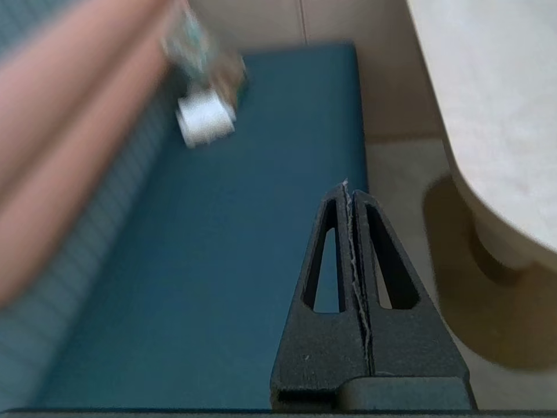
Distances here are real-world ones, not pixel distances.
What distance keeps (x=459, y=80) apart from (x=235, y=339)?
516mm

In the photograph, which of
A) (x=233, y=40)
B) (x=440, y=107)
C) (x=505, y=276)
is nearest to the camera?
(x=440, y=107)

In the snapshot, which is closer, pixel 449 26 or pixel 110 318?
pixel 449 26

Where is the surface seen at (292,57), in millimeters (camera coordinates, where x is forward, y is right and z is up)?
(1350, 51, 539)

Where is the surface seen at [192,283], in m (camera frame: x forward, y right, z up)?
(0.738, -0.163, -0.143)

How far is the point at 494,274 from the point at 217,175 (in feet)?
2.856

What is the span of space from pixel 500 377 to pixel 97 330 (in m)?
0.937

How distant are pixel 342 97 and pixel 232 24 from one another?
2.083 feet

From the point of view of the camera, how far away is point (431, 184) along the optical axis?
1.415 metres

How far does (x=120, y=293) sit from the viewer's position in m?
0.765

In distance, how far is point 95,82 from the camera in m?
0.785

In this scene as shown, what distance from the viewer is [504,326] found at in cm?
98.7

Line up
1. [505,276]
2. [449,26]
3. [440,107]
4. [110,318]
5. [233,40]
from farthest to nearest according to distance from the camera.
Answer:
1. [233,40]
2. [505,276]
3. [110,318]
4. [449,26]
5. [440,107]

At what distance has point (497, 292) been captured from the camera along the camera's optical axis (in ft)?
3.461

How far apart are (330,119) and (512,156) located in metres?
0.722

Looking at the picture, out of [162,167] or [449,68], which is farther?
[162,167]

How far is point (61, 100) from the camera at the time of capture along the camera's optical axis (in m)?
0.694

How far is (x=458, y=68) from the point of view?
1.569ft

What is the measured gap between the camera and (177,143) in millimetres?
1091

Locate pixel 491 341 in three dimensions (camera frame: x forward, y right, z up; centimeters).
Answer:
(96.9, 57.9, -36.0)

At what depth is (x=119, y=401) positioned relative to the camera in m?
0.608

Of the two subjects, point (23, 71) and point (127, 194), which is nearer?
point (23, 71)

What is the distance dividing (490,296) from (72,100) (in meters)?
1.145
